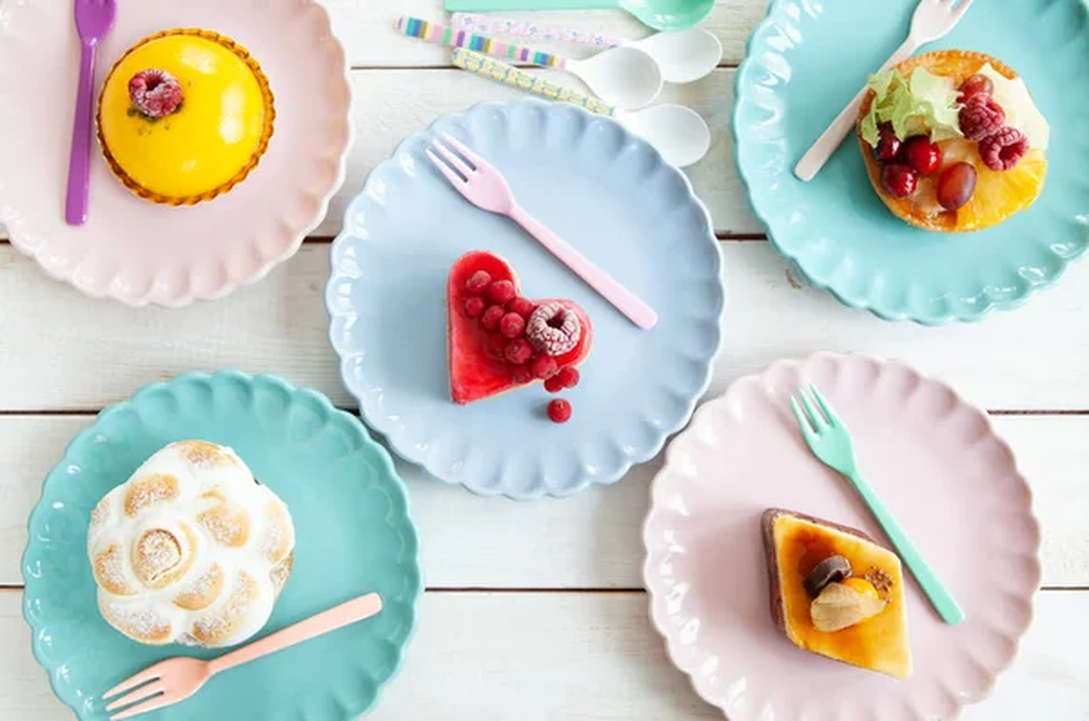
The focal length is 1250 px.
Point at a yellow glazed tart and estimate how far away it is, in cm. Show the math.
Location: (184, 117)
Edge pixels: (118, 177), (251, 57)
Apparent span = √((251 - 118)² + (177 - 57)²) = 179 px
Actual span ≈ 8.7 cm
Depth = focal length × actual span / apparent span = 1250 × 8.7 / 179 = 60.8 cm
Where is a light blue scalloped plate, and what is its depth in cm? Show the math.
Location: (596, 224)
Edge pixels: (342, 373), (712, 231)
Apparent span = √((712 - 342)² + (373 - 231)²) = 396 px
Actual span ≈ 20.3 cm
Depth = focal length × actual span / apparent span = 1250 × 20.3 / 396 = 64.1 cm
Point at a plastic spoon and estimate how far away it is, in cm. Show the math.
Location: (661, 46)
Edge pixels: (451, 20), (719, 60)
Apparent span = √((719 - 451)² + (60 - 20)²) = 271 px
Actual span ≈ 14.5 cm
Depth = focal length × actual span / apparent span = 1250 × 14.5 / 271 = 66.9 cm
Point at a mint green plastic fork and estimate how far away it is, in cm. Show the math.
Location: (846, 465)
Edge pixels: (799, 393), (957, 622)
Apparent span = √((957 - 799)² + (622 - 393)²) = 278 px
Actual span ≈ 14.2 cm
Depth = focal length × actual span / apparent span = 1250 × 14.2 / 278 = 63.8 cm
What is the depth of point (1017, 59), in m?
0.664
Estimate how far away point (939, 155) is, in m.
0.628
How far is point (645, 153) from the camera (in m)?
0.646
